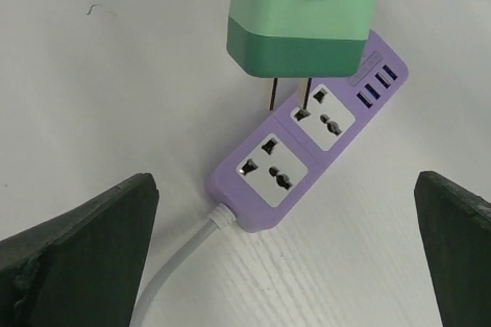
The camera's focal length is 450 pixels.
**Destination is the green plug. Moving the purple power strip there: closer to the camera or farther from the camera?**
closer

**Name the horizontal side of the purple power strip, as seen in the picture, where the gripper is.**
left

